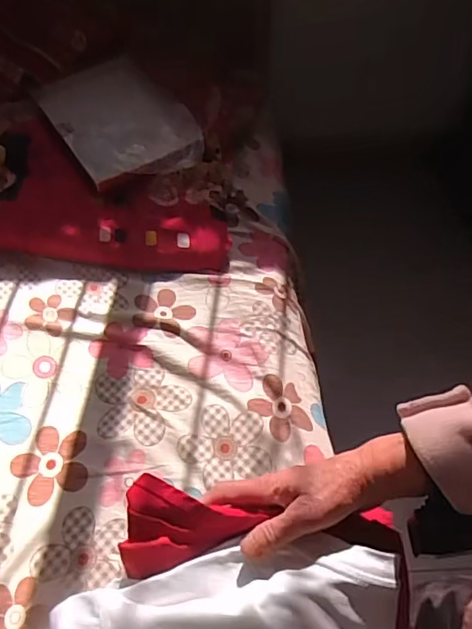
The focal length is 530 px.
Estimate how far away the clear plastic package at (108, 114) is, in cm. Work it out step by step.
Endpoints: (33, 93), (201, 156)
Actual size: about 36.1 cm
Size in the image = sqrt((201 - 33)^2 + (156 - 93)^2) = 179 px
Distance from the camera = focal length * actual size / size in the image = 530 * 36.1 / 179 = 106.9 cm
